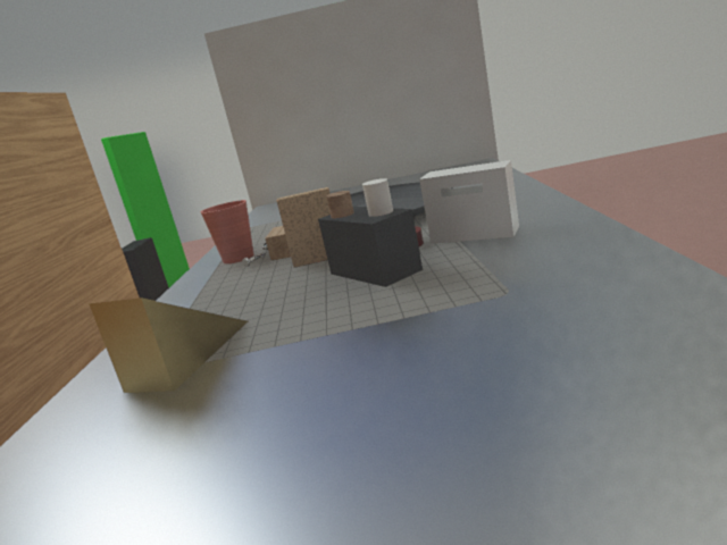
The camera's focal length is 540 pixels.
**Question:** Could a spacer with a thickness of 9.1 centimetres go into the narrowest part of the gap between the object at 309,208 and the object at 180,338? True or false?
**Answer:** true

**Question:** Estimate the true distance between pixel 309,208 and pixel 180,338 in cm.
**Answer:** 28.5 centimetres

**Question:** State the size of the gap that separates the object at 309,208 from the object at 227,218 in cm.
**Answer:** 10.7 centimetres

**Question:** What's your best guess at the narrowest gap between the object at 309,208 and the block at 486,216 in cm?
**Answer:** 11.3 centimetres

